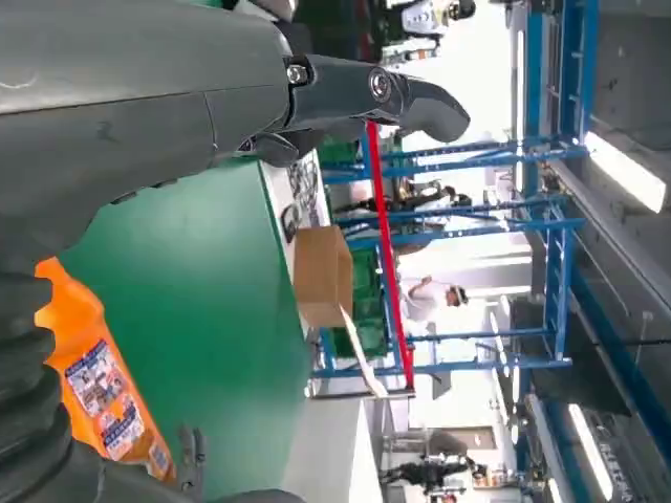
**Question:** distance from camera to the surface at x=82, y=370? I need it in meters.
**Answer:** approximately 0.44 m

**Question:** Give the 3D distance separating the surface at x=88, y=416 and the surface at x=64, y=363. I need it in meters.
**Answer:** approximately 0.06 m

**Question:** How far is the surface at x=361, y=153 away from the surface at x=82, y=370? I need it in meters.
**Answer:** approximately 2.76 m

